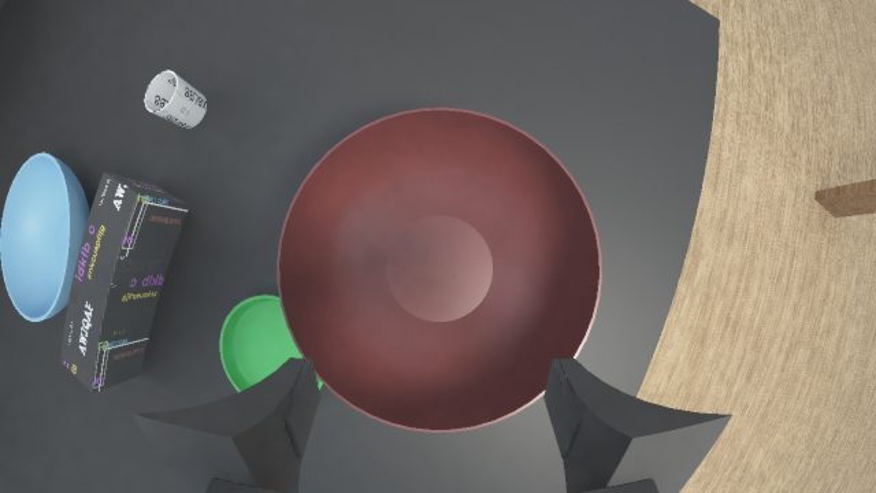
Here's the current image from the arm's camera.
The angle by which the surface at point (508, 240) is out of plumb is 57°.
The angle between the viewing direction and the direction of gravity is 2°.
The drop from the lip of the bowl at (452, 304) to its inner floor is 2.6 inches.
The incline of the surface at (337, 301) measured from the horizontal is 48°.
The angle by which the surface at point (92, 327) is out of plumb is 89°.
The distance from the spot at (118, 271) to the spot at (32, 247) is 7.8 inches.
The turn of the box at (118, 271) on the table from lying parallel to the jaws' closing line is 66°.
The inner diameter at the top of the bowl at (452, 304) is 6.2 inches.
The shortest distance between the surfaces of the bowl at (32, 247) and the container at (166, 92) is 3.7 inches.
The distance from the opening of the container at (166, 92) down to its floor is 1.6 inches.
